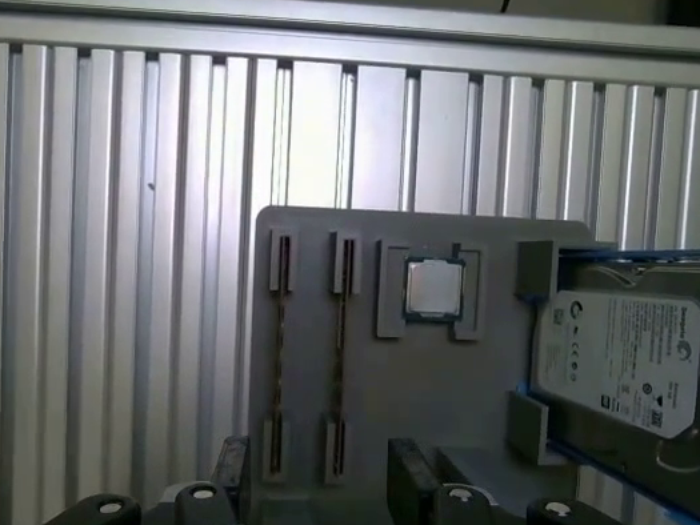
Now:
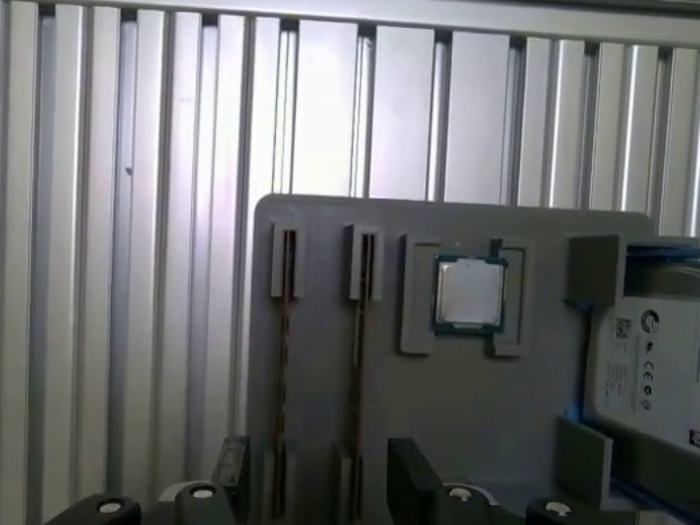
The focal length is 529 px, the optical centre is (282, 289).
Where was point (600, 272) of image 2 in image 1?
[540, 270]
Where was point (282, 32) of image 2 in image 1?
[278, 70]
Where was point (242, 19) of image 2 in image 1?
[245, 60]
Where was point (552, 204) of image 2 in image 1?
[505, 212]
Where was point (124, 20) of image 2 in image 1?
[148, 62]
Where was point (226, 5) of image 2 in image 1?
[233, 49]
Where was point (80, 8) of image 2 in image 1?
[112, 52]
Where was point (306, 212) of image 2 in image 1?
[298, 221]
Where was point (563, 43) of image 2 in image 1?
[513, 79]
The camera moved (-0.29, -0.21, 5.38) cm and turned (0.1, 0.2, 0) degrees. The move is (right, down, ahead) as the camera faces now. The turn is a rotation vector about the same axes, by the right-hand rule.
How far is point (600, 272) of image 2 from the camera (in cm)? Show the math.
Same point in image 1: (540, 270)
Lens distortion: small
Without the rotation = (540, 270) rotated by (-0.1, -0.2, 0) degrees = (538, 271)
Shift in x = 538 - 600 = -62 px
Pixels from centre = 538 - 282 = 256 px
Depth = (focal length × move right - pixels from centre × move ahead) / shift = (529 × (-0.29) - 256 × 5.38) / (-62) = (-153.41 - 1377.28) / (-62) = -1530.69 / (-62) = 24.7 cm
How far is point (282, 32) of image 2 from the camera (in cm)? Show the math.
Same point in image 1: (278, 70)
Lens distortion: small
Without the rotation = (278, 70) rotated by (-0.1, -0.2, 0) degrees = (276, 71)
Shift in y = 71 - 32 = 39 px
Pixels from centre = 71 - 289 = -218 px
Depth = (focal length × move down - pixels from centre × move ahead) / shift = (529 × (-0.21) - (-218) × 5.38) / 39 = (-111.09 - (-1172.84)) / 39 = 1061.75 / 39 = 27.2 cm
